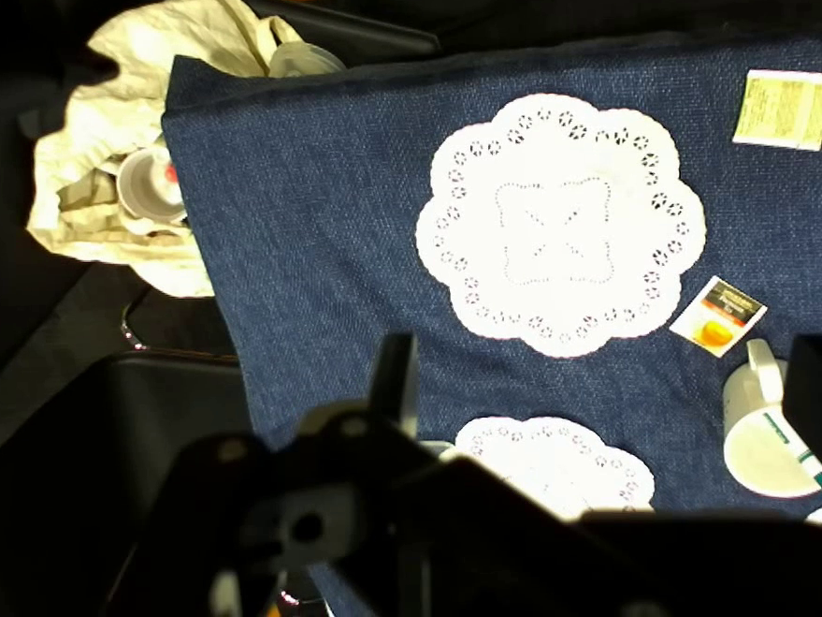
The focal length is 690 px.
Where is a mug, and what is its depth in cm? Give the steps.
Pixel: (766, 468)
Edge pixels: (743, 364), (778, 497)
Apparent size = √((778 - 743)² + (497 - 364)²) = 138 px
True size ≈ 11.6 cm
Depth = focal length × true size / apparent size = 690 × 11.6 / 138 = 58.0 cm
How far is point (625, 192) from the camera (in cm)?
57.6
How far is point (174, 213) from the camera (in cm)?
82.4
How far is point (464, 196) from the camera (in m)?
0.60
